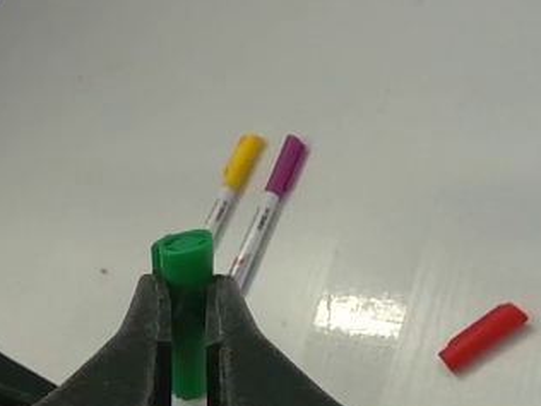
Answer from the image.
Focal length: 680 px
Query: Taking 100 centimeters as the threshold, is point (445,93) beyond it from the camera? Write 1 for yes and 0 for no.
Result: 0
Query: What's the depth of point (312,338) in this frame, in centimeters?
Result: 36.2 centimeters
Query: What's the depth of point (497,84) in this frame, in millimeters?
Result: 392 millimeters
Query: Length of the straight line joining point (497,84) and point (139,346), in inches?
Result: 13.3 inches
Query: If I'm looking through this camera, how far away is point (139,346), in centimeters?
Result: 10.0 centimeters
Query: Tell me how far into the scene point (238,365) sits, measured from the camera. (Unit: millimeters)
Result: 93 millimeters
